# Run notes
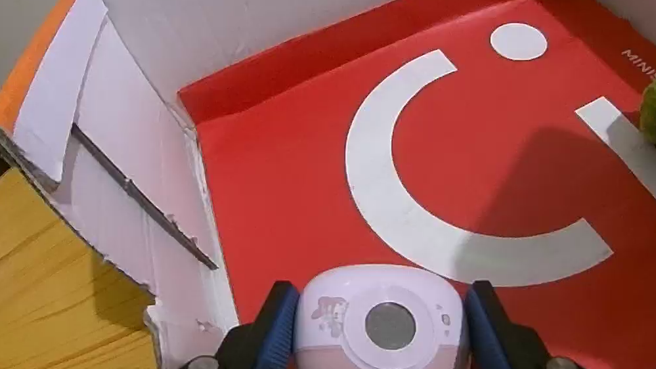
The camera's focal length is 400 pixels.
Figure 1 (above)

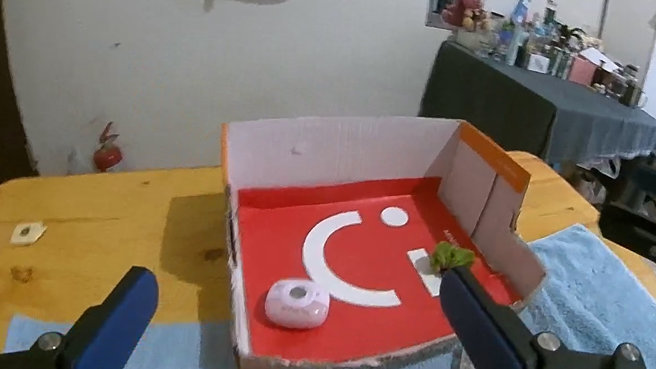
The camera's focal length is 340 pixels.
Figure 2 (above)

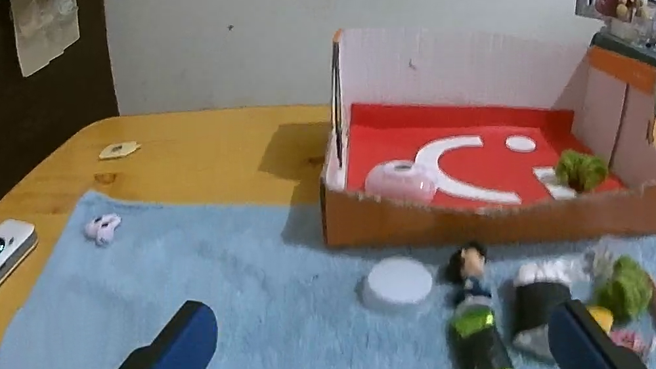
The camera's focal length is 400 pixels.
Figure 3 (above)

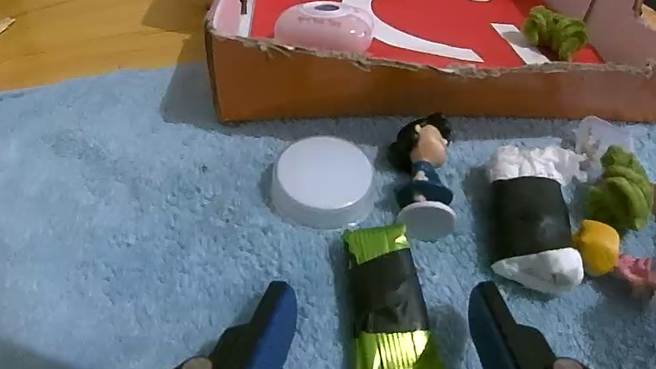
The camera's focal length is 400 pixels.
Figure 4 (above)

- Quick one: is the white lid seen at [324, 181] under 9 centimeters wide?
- yep
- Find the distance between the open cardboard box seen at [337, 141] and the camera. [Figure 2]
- Estimated at 36.9 centimeters.
